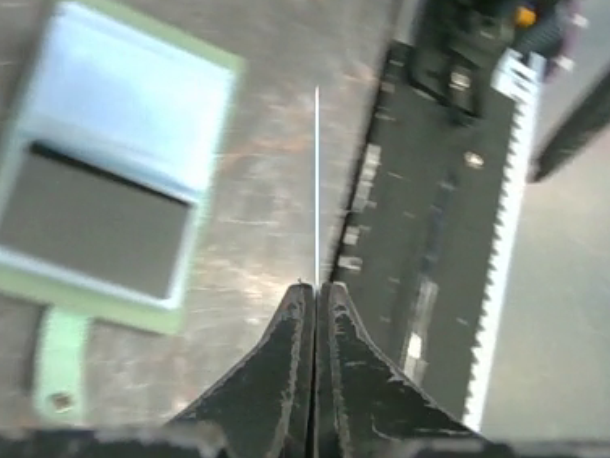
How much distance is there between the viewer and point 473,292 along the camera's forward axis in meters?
0.46

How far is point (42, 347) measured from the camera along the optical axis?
33.0 centimetres

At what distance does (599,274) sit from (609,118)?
40.2cm

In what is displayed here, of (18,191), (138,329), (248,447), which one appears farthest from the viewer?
(138,329)

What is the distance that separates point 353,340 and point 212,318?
274 millimetres

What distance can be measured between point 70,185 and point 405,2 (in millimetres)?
262

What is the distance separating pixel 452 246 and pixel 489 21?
0.537ft

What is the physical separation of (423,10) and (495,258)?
6.95 inches

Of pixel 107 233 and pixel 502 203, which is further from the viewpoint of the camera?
pixel 502 203

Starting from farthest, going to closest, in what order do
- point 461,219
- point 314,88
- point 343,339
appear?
point 461,219 > point 314,88 > point 343,339

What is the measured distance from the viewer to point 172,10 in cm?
38.4

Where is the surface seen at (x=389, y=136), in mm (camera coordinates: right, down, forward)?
(54, -59, 447)

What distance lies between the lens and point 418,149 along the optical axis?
0.46m

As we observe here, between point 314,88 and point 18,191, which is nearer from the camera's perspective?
point 18,191

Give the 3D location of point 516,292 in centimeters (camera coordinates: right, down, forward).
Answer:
(14.8, 4.4, 48.4)

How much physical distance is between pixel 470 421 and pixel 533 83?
25.4 cm

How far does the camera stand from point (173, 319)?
348 millimetres

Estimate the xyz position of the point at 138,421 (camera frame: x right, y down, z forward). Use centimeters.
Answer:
(-8.1, 9.4, 34.8)

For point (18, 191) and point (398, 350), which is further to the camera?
point (398, 350)

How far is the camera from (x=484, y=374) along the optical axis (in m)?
0.46

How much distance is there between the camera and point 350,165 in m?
0.43

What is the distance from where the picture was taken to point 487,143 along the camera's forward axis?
1.596 ft

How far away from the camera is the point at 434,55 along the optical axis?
46.5 cm
